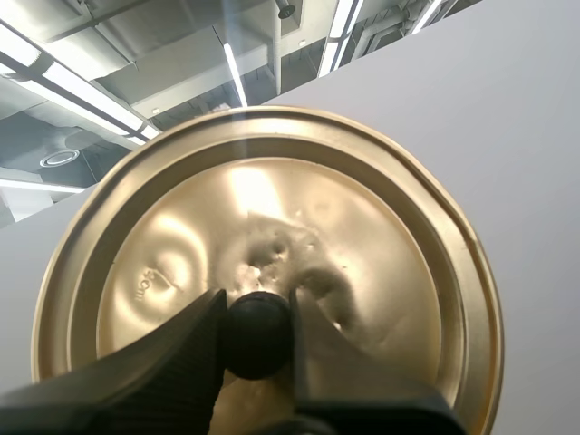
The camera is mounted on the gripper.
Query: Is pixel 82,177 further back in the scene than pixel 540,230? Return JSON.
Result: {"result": true}
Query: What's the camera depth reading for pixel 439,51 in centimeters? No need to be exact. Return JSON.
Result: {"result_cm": 30}
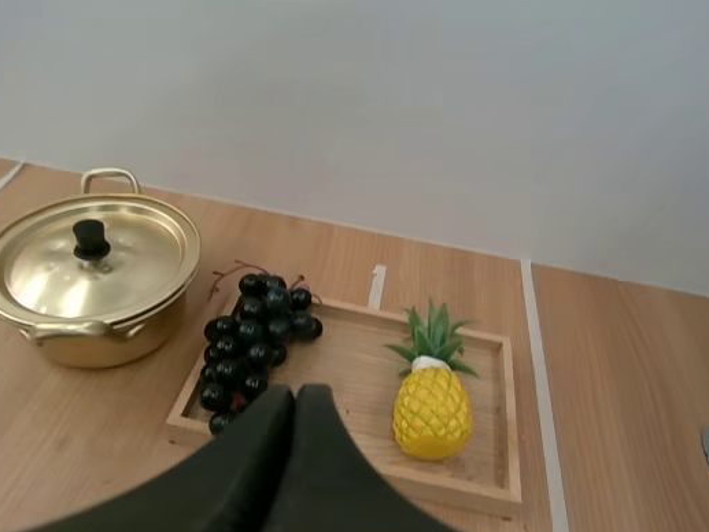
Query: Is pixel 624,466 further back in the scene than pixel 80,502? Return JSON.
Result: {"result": true}
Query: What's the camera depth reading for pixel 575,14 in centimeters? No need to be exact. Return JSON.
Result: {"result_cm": 44}
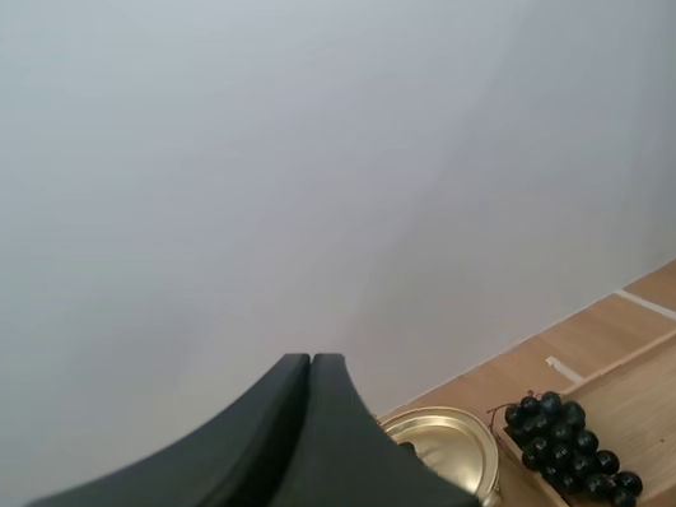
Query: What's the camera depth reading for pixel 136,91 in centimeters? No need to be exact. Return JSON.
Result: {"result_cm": 52}
